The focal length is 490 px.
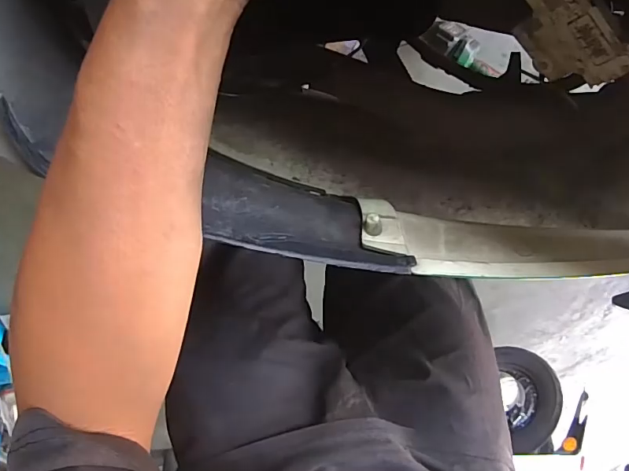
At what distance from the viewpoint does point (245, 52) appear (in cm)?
37.1

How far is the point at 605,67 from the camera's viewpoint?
0.807 feet

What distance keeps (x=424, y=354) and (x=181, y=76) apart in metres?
0.379

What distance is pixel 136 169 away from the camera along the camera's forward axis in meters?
0.180

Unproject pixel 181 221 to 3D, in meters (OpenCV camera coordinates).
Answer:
(-0.057, -0.005, 0.204)

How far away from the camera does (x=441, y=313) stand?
484 mm

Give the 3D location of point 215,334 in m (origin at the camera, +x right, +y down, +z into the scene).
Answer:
(-0.094, 0.096, 0.456)

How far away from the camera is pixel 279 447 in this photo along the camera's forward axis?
1.310 ft

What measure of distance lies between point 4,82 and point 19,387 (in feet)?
0.607

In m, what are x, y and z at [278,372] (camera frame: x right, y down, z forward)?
(-0.034, 0.129, 0.448)

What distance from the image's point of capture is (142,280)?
0.198 metres

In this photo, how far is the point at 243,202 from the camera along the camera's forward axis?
27.3 cm

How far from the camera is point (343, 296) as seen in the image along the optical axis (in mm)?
572

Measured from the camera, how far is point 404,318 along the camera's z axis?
507 mm
